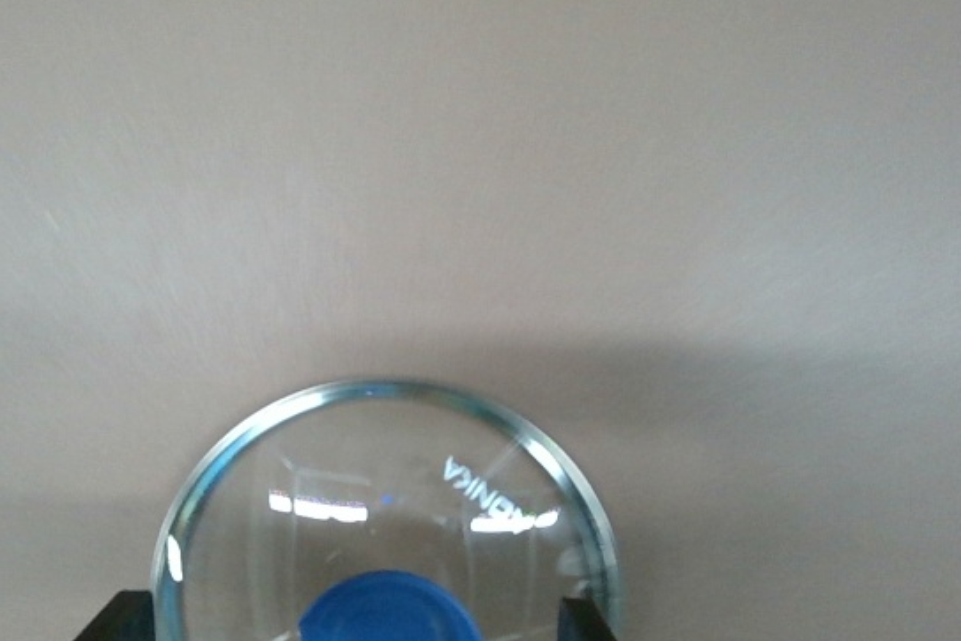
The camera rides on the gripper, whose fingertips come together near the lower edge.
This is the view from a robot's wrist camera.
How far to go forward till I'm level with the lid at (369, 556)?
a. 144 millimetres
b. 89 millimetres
b
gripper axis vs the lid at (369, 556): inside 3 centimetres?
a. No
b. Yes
b
